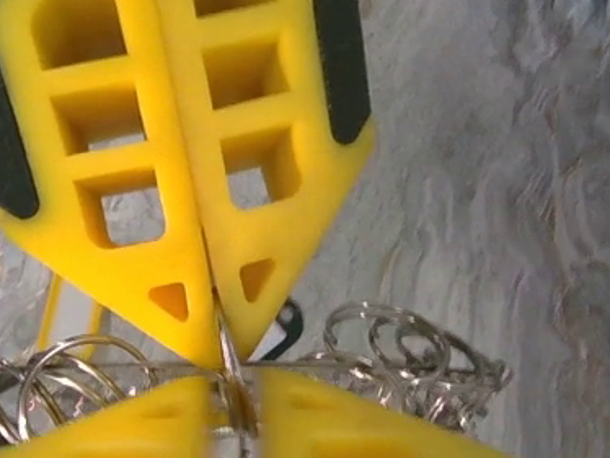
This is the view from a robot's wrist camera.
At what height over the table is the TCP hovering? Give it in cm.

16.1 cm.

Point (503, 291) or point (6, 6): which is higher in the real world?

Point (6, 6).

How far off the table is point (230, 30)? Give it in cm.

19.5 cm.

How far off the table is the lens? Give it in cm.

26.0 cm.

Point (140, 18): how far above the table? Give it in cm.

19.6 cm.

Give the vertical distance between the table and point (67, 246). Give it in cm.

17.9 cm.

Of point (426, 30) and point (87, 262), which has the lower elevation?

Point (426, 30).

